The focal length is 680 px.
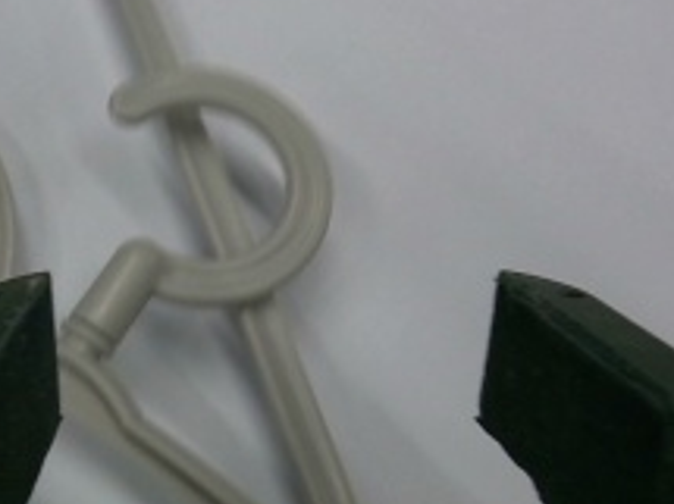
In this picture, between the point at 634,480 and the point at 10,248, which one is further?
the point at 10,248

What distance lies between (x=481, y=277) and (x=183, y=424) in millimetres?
86

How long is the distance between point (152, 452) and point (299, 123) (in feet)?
0.334

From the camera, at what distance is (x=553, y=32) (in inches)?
9.34

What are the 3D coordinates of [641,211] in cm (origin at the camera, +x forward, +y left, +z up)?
(20.5, -8.2, 1.1)

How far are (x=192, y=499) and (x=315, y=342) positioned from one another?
0.158 ft

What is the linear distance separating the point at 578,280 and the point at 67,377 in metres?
0.132

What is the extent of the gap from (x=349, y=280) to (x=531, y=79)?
94mm

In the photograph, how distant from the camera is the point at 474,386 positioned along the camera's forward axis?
171mm

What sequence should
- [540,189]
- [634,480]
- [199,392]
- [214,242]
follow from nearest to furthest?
1. [634,480]
2. [199,392]
3. [214,242]
4. [540,189]

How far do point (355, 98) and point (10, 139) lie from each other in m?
0.103

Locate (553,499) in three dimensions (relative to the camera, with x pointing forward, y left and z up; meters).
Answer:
(0.094, -0.028, -0.033)

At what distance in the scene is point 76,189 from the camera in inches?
7.10

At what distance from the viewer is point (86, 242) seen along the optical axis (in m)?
0.173

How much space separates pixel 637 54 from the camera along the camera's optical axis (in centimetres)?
23.7

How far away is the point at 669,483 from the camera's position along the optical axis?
0.249 feet

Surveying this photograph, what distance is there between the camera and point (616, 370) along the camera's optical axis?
83 mm

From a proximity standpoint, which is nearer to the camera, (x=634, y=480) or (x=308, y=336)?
(x=634, y=480)

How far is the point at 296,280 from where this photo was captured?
0.582 feet

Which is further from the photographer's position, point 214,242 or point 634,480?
point 214,242

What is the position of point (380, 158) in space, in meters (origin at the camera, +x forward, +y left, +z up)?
(0.201, -0.012, 0.027)

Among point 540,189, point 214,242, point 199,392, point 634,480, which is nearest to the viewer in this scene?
point 634,480

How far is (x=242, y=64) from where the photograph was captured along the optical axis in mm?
212
